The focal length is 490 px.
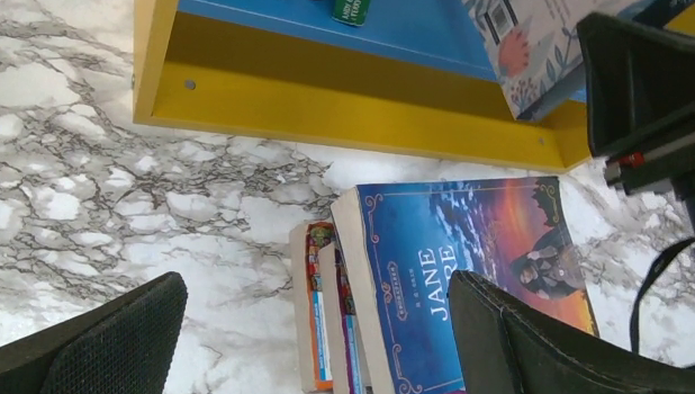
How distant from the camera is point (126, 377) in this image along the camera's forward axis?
104 millimetres

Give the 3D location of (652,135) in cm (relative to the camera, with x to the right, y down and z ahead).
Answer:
(13.6, -2.7, 22.0)

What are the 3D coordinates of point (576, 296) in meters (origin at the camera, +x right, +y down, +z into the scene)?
(0.191, 0.083, 0.405)

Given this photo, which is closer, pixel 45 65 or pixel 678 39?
pixel 678 39

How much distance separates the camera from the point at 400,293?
0.322m

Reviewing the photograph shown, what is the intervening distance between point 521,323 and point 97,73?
39.7cm

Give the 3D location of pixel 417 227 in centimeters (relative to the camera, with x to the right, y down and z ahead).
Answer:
(4.9, 2.2, 34.5)

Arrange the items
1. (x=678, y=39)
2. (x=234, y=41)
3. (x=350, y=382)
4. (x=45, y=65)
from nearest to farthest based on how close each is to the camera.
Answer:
1. (x=678, y=39)
2. (x=350, y=382)
3. (x=45, y=65)
4. (x=234, y=41)

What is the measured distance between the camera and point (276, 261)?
1.306 feet

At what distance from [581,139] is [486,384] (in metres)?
0.561

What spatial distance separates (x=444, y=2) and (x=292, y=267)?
246 mm

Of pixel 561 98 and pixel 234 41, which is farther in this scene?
pixel 234 41

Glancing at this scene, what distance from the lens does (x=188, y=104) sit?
0.405 metres

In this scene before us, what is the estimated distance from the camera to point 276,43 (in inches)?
18.68

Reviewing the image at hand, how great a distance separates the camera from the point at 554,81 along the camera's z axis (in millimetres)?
295

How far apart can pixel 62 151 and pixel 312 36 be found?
202 millimetres

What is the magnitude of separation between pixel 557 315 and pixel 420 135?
22.7 centimetres

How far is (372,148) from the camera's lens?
0.490 m

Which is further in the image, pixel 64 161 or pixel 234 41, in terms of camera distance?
pixel 234 41

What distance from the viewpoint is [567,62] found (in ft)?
0.931

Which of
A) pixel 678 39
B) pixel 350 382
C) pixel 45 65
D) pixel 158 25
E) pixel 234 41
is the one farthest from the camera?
pixel 234 41

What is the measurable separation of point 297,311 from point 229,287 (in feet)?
0.186

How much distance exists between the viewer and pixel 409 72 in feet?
1.797
